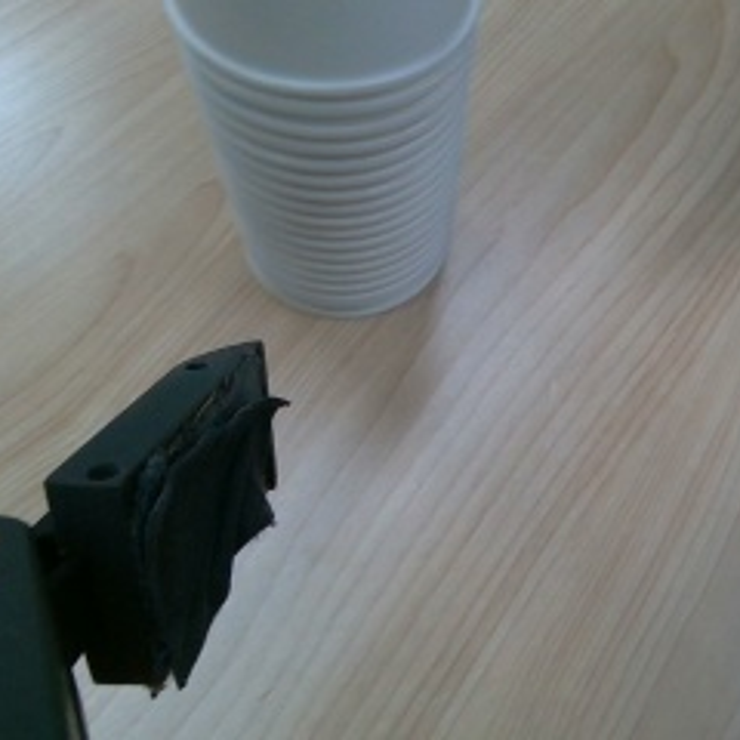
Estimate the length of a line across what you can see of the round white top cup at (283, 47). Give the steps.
Physical size: about 5.7 cm
Endpoints: (189, 47), (451, 47)
Apparent size = 451 - 189 = 262 px
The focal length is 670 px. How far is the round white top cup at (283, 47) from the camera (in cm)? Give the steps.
Depth = focal length * physical size / apparent size = 670 * 5.7 / 262 = 14.6 cm
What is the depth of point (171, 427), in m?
0.074
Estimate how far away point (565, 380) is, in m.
0.222
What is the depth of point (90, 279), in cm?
22.2
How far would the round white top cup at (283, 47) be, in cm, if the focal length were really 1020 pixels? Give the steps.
Depth = focal length * physical size / apparent size = 1020 * 5.7 / 262 = 22.2 cm
